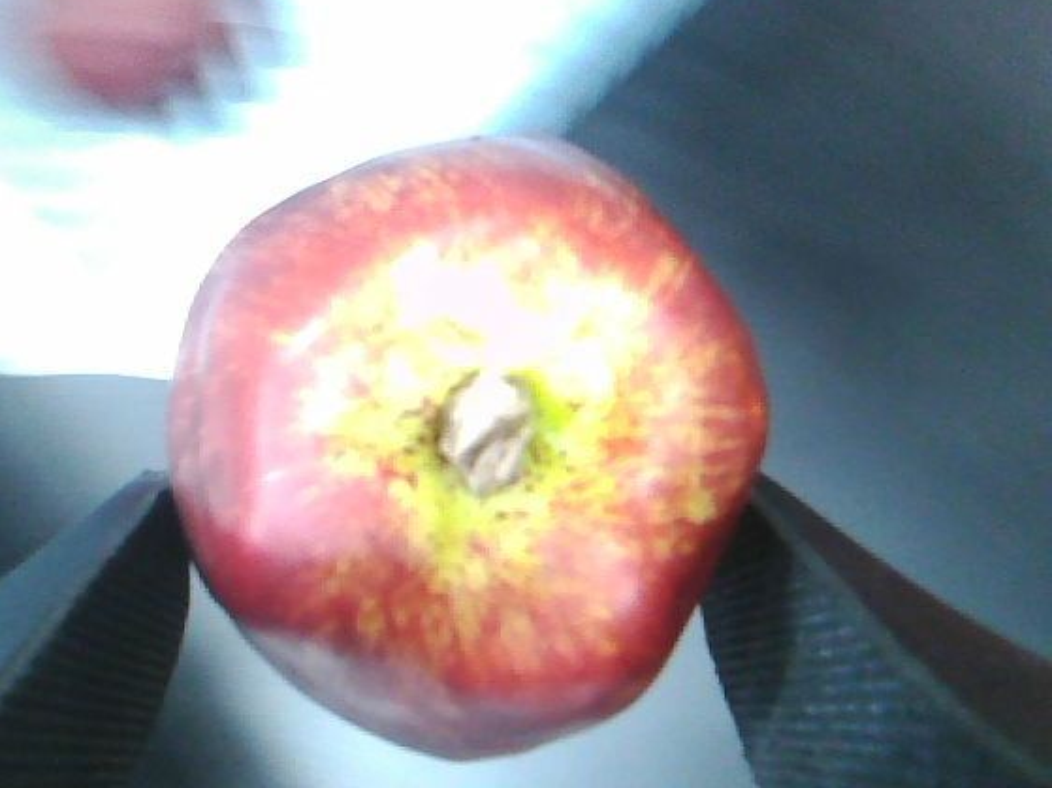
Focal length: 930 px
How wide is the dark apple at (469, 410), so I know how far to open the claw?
6.6 centimeters
